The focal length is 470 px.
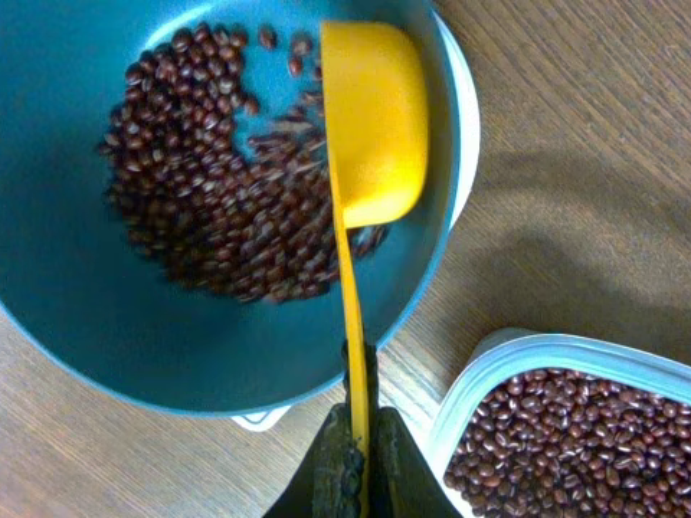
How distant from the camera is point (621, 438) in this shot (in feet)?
0.72

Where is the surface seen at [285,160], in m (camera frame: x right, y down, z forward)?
(-0.026, -0.043, 0.205)

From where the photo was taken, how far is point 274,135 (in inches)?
8.11

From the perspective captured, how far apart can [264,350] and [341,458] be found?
117 millimetres

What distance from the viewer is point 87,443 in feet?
0.97

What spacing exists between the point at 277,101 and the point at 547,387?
17.3 centimetres

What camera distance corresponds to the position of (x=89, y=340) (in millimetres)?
165

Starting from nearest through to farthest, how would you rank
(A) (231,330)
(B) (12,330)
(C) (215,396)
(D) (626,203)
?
(C) (215,396)
(A) (231,330)
(D) (626,203)
(B) (12,330)

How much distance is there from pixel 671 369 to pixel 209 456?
25.0 centimetres

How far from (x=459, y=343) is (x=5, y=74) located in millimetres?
226

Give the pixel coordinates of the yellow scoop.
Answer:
(376, 123)

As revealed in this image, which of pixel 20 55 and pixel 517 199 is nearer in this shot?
pixel 20 55

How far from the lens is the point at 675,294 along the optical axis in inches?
9.07

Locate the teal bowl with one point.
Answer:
(32, 288)

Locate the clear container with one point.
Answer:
(451, 410)

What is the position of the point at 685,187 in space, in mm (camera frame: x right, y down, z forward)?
(167, -35, 219)

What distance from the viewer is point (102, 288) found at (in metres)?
0.18

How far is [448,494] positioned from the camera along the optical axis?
22.4 centimetres

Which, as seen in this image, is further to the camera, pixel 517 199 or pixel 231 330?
pixel 517 199

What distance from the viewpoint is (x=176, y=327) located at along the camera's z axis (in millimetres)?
188
